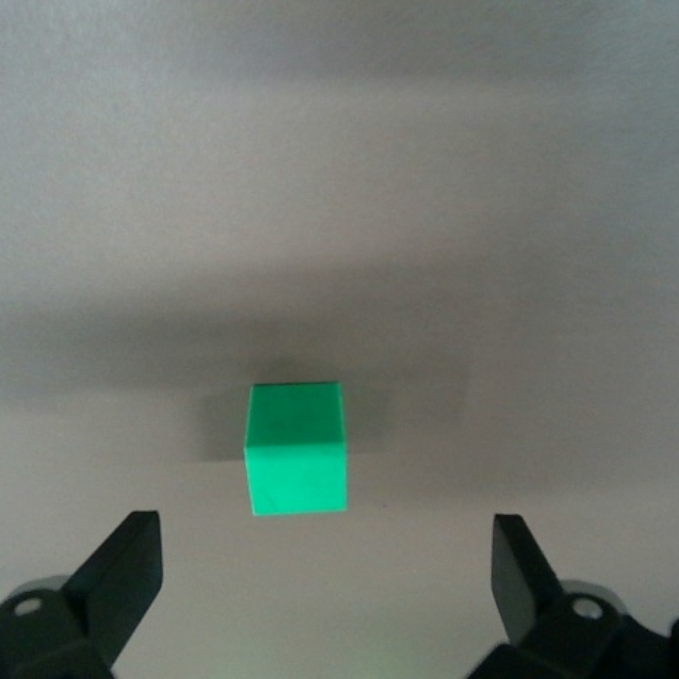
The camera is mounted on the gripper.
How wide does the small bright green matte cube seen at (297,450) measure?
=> 3.2cm.
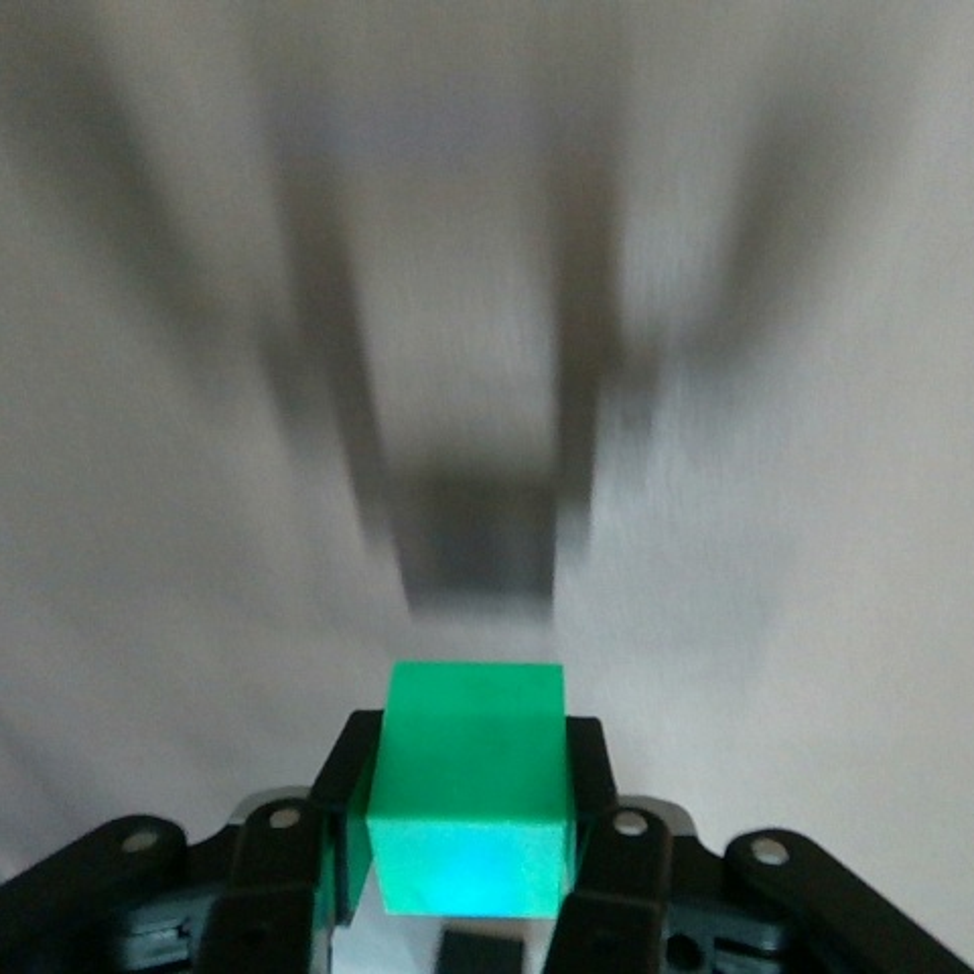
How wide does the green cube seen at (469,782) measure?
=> 3.2cm.
